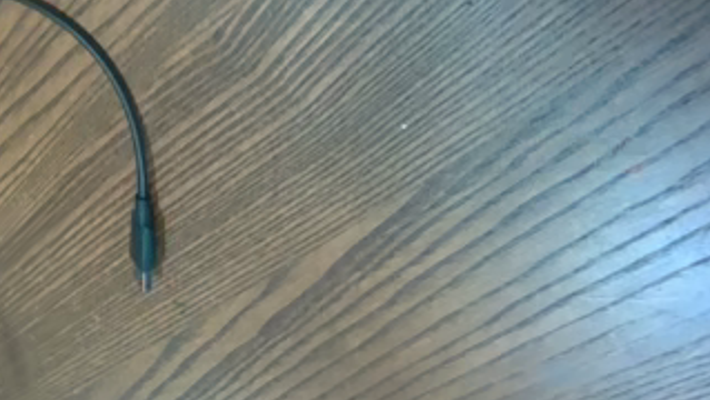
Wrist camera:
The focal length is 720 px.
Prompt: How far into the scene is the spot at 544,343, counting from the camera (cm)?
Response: 29.7cm

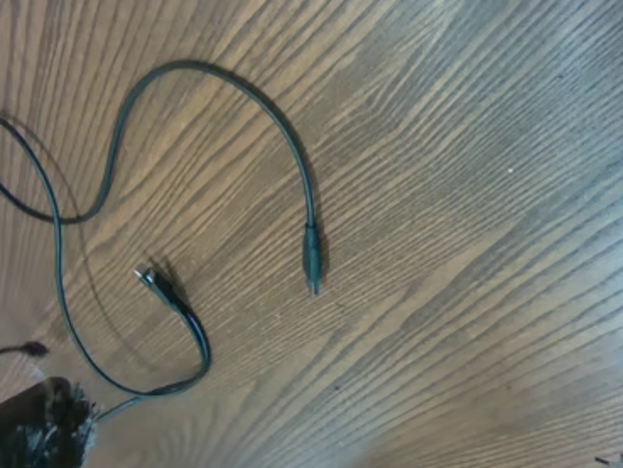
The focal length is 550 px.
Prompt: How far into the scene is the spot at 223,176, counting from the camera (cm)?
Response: 33.3cm

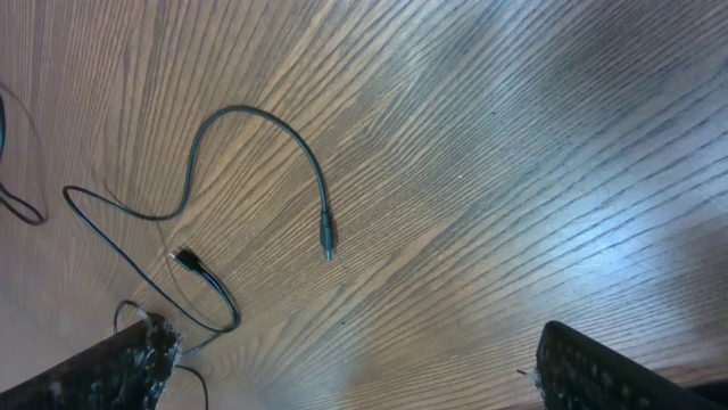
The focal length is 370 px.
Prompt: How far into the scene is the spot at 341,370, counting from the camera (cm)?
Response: 43.7cm

